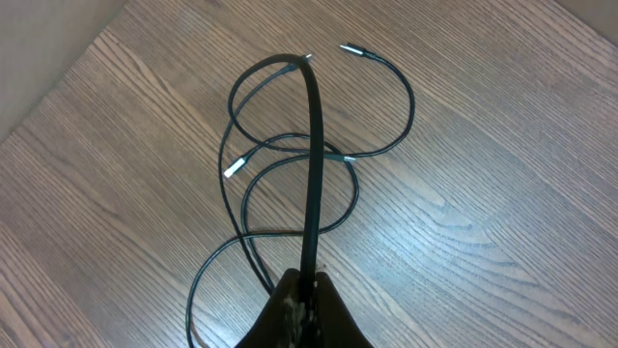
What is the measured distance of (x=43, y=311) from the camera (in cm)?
39.6

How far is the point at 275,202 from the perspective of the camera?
0.376m

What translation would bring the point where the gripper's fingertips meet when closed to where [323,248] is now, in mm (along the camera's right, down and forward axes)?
(18, 53, 272)

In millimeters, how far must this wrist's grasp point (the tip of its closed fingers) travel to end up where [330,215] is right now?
275

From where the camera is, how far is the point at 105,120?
1.322 feet

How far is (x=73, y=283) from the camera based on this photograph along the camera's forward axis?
394 millimetres

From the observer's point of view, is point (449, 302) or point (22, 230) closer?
point (449, 302)

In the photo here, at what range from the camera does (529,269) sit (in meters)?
0.345

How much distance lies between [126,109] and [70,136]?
0.084 metres

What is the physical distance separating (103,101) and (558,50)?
1.831 feet

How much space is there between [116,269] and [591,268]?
0.552m

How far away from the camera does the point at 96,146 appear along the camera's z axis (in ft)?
1.319

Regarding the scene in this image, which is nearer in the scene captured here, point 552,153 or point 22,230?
point 552,153

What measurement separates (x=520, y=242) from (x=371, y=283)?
173 mm

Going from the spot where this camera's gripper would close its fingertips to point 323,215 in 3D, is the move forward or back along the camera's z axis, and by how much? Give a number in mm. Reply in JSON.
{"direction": "forward", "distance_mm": 274}

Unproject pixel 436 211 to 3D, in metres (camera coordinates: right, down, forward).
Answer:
(0.145, 0.042, 0.358)

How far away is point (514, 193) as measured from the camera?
35.2cm

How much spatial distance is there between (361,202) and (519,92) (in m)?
0.221

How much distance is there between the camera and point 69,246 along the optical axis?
0.398m

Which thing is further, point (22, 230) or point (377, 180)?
point (22, 230)

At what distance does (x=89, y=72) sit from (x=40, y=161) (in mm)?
135

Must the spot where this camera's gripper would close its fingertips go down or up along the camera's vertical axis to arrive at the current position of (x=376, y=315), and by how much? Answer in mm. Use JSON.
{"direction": "down", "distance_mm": 127}

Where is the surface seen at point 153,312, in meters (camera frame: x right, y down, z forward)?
(-0.192, 0.169, 0.382)

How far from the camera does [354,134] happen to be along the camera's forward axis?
0.372 m

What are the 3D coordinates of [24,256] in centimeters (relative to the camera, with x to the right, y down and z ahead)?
(-36.9, 10.6, 40.3)
